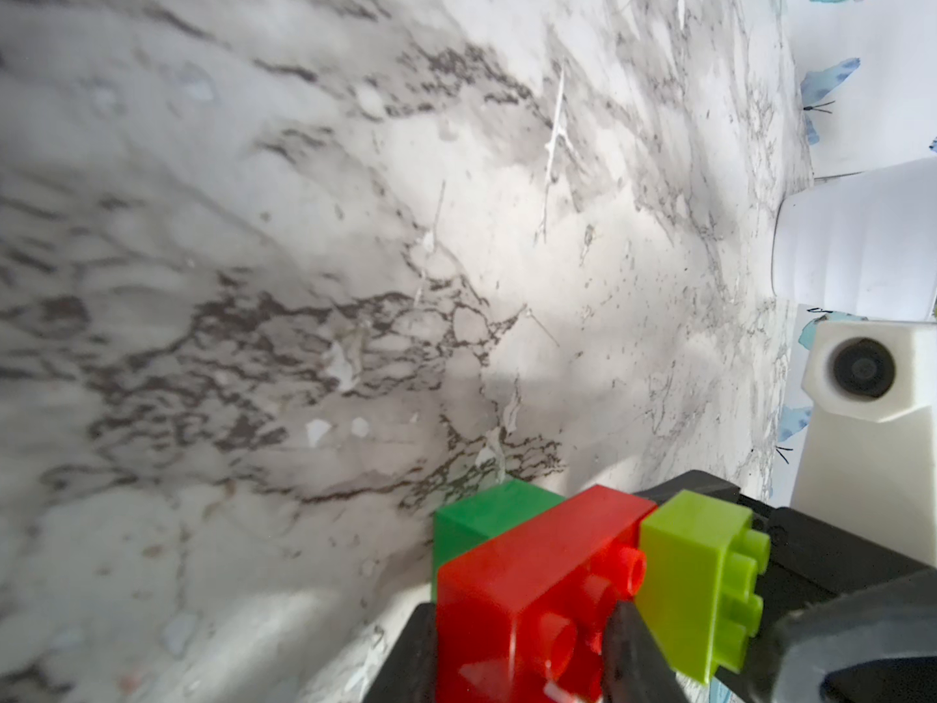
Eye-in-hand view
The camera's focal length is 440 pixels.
What's the distance to the lime green brick located at column 700, row 606 from the camera position? No need to be exact.

4 inches

left or right of the jaws: the lime green brick located at column 700, row 606
A) left B) right

B)

